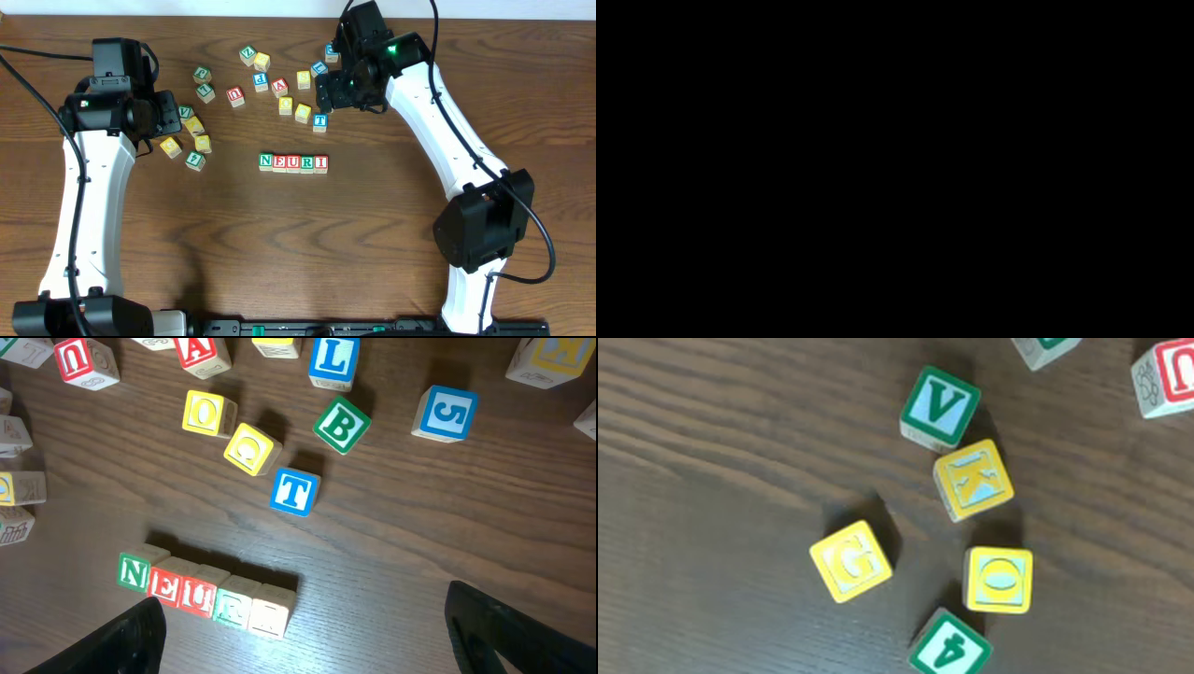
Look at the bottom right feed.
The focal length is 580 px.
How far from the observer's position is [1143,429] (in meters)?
0.304

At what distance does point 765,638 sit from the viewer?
29.7 cm

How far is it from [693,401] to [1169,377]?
24.1 cm

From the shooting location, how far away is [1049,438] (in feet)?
0.999

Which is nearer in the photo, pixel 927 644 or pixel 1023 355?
pixel 927 644

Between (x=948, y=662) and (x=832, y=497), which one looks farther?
(x=832, y=497)

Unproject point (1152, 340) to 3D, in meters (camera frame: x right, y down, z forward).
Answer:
(0.138, -0.088, 0.309)

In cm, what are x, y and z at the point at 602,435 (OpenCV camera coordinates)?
(-15.3, -3.7, 31.0)

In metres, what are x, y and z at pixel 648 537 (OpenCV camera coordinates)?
(-0.128, 0.017, 0.304)

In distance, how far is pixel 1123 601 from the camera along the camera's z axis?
11.62 inches

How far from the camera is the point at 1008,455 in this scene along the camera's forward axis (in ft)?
0.998

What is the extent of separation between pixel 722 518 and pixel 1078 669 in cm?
20.1

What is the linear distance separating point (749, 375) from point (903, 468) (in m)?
0.094

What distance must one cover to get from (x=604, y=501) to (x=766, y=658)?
0.118 m

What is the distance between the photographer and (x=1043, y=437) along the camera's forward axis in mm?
305

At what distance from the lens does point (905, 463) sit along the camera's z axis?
305 millimetres

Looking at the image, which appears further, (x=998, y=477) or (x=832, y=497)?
(x=832, y=497)

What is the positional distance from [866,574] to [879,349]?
0.399 feet

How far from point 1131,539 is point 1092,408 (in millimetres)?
73

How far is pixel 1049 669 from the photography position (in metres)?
0.293

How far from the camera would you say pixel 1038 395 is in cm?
30.7
